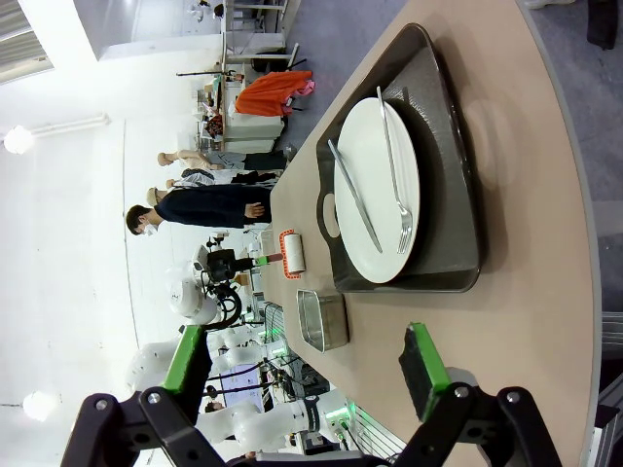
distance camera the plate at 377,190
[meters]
0.489 m

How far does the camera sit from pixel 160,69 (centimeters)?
355.9 cm

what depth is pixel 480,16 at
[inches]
10.4 in

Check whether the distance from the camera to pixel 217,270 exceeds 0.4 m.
yes

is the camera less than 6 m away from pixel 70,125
yes

